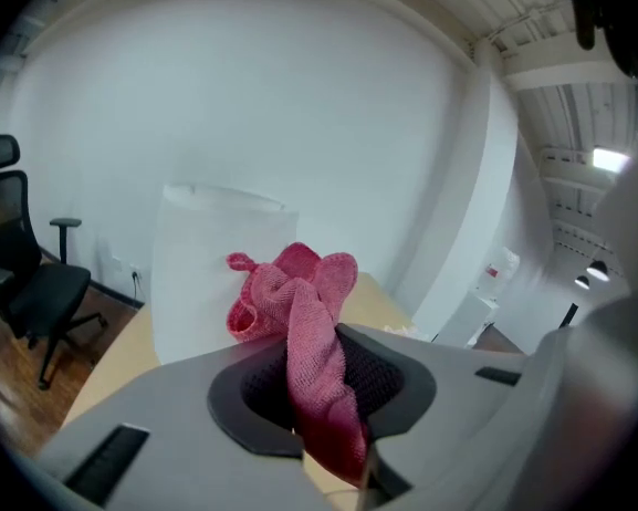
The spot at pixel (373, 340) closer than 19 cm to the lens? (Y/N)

Y

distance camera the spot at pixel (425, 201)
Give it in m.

0.984 m

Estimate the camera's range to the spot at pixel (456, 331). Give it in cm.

123.8 cm

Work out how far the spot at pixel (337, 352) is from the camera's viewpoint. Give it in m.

0.094 m

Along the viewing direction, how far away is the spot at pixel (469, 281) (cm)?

107.1 cm

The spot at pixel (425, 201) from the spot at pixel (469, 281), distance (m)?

0.758 m

